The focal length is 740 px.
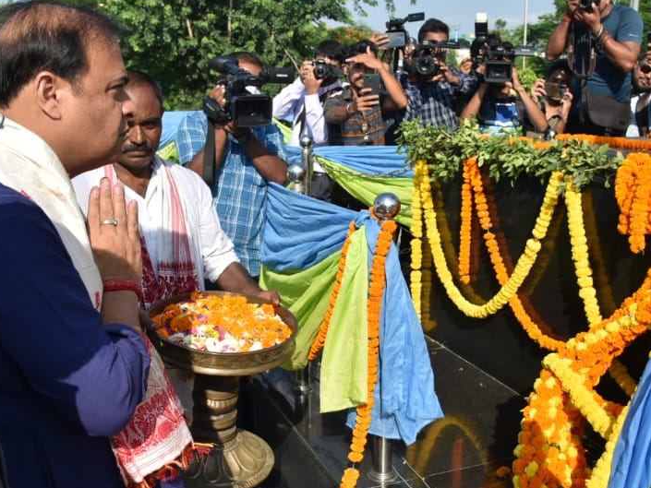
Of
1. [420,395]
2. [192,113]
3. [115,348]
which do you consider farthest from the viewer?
[192,113]

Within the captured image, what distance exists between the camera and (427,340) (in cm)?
486

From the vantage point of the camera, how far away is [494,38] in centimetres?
530

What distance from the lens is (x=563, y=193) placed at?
139 inches

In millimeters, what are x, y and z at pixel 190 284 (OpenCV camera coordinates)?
(-528, 161, 2920)

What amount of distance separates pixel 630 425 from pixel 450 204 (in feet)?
10.2

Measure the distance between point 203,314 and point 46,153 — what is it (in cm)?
107

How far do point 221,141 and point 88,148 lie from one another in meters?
2.85

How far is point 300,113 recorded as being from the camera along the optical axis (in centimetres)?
682

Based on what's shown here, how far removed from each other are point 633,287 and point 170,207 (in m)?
1.97

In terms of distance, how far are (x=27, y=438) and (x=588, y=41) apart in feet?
14.6

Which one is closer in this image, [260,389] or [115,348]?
[115,348]

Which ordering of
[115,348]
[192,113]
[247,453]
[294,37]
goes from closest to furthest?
[115,348] → [247,453] → [192,113] → [294,37]

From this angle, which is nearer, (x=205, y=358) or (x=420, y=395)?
(x=205, y=358)

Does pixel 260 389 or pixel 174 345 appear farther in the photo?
pixel 260 389

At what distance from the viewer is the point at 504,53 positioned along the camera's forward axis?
5226mm

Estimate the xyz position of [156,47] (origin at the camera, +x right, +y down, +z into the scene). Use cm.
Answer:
(-322, -374, 1446)

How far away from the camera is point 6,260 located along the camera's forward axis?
4.45ft

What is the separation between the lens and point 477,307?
13.9ft

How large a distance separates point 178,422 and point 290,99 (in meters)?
5.53

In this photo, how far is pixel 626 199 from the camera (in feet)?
9.88

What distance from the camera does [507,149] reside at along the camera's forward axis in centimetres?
385

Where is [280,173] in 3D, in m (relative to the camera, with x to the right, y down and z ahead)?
(-0.29, -0.44, 4.74)
